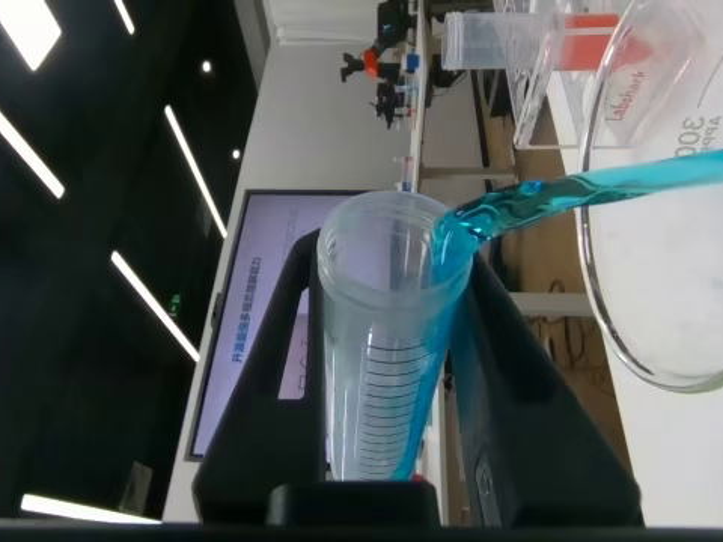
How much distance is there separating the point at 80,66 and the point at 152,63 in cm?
82.2

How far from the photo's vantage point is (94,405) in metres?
3.89

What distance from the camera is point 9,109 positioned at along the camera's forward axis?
3.31 meters

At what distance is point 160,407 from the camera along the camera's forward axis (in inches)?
180.87

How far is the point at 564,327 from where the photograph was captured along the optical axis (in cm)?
237.6

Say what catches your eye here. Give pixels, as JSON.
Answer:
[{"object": "tube", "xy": [384, 362]}]

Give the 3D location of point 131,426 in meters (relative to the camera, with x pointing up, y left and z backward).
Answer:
(-1.395, 2.056, -4.249)

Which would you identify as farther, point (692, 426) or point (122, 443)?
point (122, 443)

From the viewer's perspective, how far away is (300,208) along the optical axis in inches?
137.80

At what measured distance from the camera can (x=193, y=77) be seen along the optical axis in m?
5.12

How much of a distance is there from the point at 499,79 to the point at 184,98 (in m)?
3.52

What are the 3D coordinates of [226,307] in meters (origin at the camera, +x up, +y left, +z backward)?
(-0.244, 0.895, -3.189)

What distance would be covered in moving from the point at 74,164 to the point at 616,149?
4.32 meters

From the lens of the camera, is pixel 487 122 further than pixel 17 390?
Yes

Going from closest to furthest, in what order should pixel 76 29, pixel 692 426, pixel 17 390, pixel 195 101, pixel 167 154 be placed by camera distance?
pixel 692 426
pixel 17 390
pixel 76 29
pixel 167 154
pixel 195 101

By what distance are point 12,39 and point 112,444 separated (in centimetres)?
328.7

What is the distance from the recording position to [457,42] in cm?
27.3

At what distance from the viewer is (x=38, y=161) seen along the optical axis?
3.45 m
